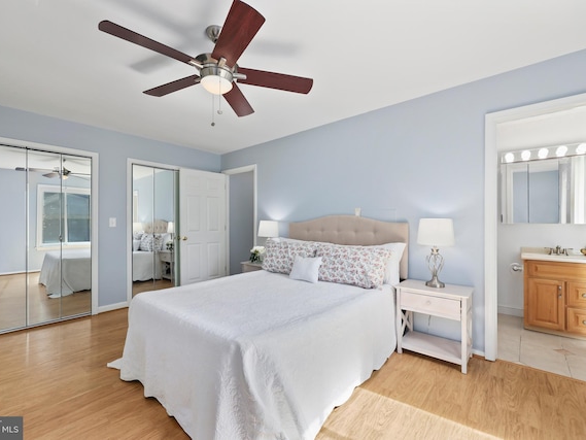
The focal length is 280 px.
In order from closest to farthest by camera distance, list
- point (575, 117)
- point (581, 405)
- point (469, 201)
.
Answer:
1. point (581, 405)
2. point (469, 201)
3. point (575, 117)

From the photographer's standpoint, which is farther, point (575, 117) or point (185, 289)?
point (575, 117)

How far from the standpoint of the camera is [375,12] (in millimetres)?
1757

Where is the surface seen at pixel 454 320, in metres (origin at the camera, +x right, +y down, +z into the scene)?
(1.54, 0.97, 2.77)

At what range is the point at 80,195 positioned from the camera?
3530 mm

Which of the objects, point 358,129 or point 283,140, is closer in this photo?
point 358,129

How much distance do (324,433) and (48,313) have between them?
11.9 ft

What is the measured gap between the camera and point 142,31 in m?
1.86

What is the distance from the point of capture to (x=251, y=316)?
180 centimetres

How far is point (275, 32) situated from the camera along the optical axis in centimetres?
190

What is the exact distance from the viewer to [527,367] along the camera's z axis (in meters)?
2.47

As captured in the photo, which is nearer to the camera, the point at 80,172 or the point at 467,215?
the point at 467,215

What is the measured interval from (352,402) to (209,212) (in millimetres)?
3722

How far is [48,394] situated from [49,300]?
1.87 metres

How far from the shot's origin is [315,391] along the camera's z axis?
5.37 feet

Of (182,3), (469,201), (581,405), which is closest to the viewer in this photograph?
(182,3)

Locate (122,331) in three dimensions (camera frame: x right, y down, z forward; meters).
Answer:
(-1.95, 1.26, 3.10)

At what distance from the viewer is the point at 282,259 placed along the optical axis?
3.19 meters

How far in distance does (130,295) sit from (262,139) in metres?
3.04

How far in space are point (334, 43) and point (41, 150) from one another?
11.7ft

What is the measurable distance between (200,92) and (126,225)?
7.74 feet

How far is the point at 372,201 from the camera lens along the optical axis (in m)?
3.30

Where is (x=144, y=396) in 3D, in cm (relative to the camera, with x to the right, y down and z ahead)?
(-105, 124, 194)
